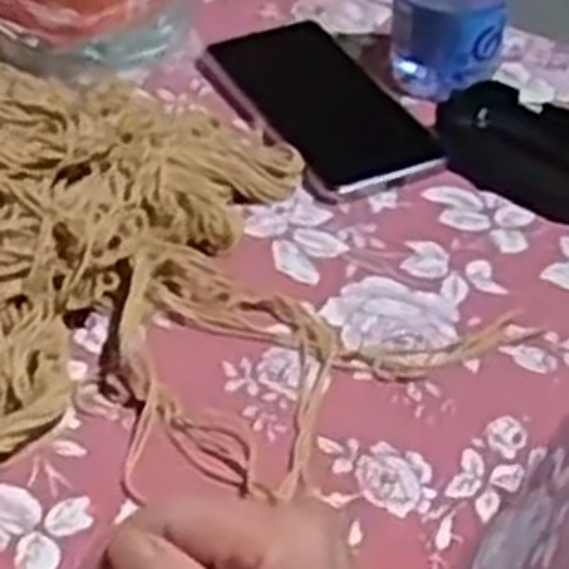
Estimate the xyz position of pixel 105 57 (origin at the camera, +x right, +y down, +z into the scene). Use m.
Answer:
(-0.104, -0.131, 0.745)

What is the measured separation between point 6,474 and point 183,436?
0.074 metres

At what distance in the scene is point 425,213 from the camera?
65.7 centimetres

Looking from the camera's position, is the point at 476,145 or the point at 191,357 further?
the point at 476,145

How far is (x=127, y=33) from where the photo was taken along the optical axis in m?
0.748

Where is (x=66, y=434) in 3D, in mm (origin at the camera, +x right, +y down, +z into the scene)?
(-92, 63, 540)

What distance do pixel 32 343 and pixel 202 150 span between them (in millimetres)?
159

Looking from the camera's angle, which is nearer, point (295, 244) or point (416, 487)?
point (416, 487)

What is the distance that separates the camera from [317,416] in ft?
1.798

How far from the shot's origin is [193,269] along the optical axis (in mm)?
611

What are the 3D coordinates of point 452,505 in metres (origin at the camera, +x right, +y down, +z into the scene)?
(0.067, 0.089, 0.508)

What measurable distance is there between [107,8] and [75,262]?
221 millimetres

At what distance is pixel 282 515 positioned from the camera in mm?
400

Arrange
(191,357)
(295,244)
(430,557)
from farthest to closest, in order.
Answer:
(295,244), (191,357), (430,557)

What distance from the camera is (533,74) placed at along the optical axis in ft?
2.506

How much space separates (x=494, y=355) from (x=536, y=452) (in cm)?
5.9

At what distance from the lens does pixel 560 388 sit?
0.555 m

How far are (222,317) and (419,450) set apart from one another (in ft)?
0.391

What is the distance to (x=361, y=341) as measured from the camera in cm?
58.4

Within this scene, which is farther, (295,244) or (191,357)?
(295,244)

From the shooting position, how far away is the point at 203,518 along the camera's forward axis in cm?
40.1

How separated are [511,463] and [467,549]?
0.144 ft

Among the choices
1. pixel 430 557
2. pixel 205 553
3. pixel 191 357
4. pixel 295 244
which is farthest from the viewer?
pixel 295 244
